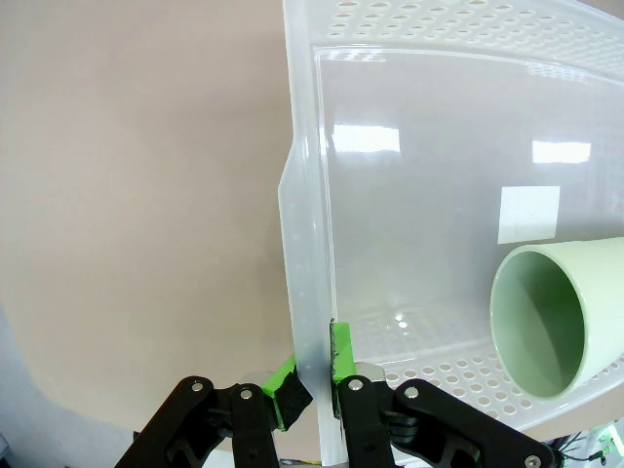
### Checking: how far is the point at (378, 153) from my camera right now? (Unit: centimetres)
Approx. 21.4 cm.

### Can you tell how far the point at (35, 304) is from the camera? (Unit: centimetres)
Approx. 29.3 cm.

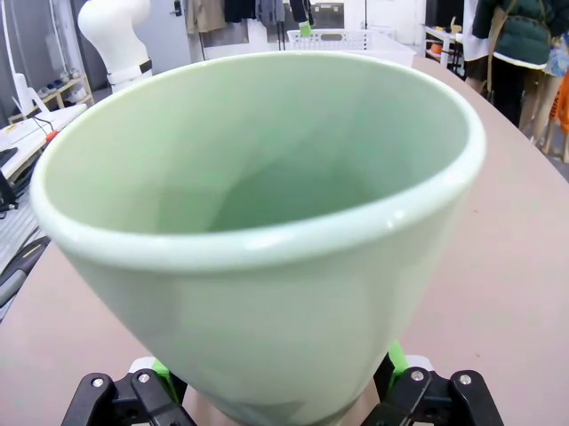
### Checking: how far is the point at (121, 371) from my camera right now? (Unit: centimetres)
Approx. 17.4 cm.

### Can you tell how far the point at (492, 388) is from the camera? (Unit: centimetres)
Approx. 14.7 cm.

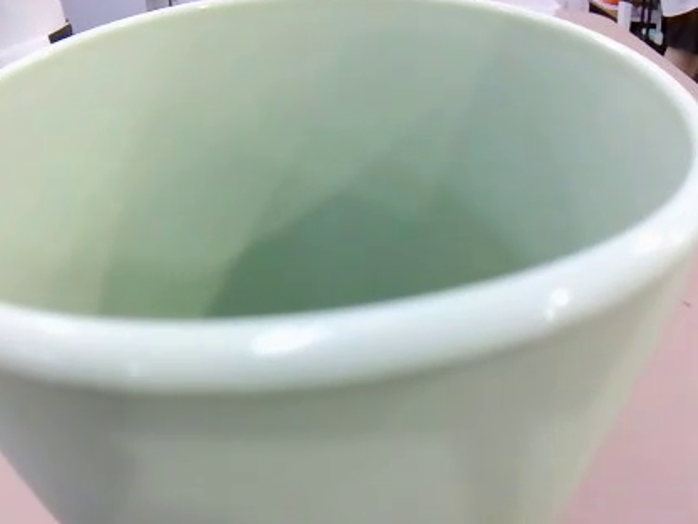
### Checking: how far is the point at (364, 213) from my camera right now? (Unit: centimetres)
Approx. 12.1 cm.

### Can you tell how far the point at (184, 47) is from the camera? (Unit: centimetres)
Approx. 10.2 cm.

